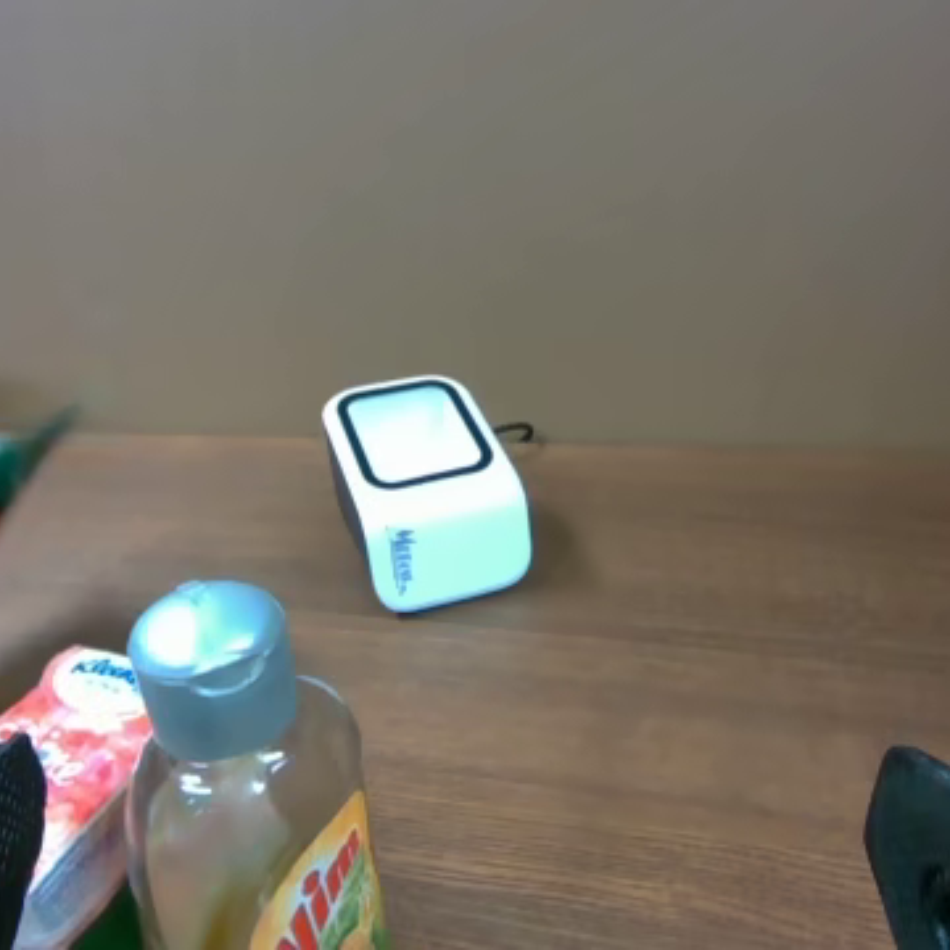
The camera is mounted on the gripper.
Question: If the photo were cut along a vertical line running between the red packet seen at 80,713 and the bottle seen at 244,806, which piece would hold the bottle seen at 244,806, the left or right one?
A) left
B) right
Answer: B

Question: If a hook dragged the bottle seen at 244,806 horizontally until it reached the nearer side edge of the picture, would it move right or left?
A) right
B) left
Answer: B

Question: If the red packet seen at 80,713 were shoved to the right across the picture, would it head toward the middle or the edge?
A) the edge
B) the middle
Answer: B

